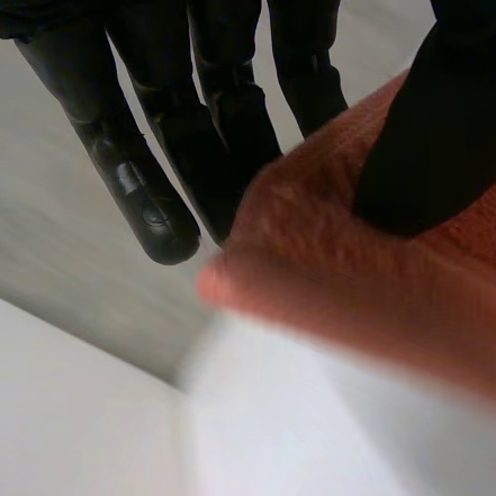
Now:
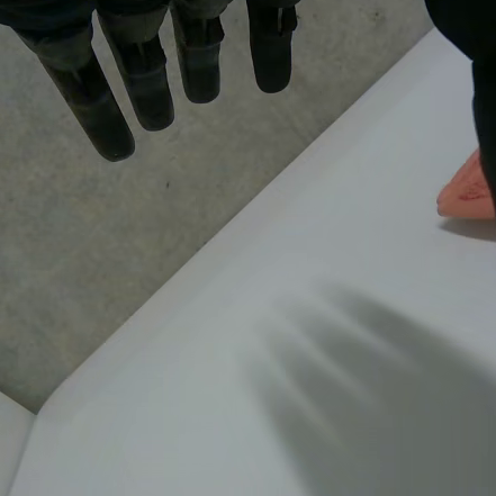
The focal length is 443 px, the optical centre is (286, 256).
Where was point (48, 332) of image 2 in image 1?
[162, 303]
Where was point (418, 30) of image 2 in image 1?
out of view
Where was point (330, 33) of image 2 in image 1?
out of view
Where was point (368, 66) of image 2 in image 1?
out of view
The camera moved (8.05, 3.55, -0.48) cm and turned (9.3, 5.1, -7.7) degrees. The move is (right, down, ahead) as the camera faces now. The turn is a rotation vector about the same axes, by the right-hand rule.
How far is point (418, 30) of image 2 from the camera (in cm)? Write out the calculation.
In image 1: out of view, so can't triangulate
Estimated depth ≈ 71.6 cm
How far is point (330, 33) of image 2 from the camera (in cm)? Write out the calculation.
In image 1: out of view, so can't triangulate
Estimated depth ≈ 66.8 cm
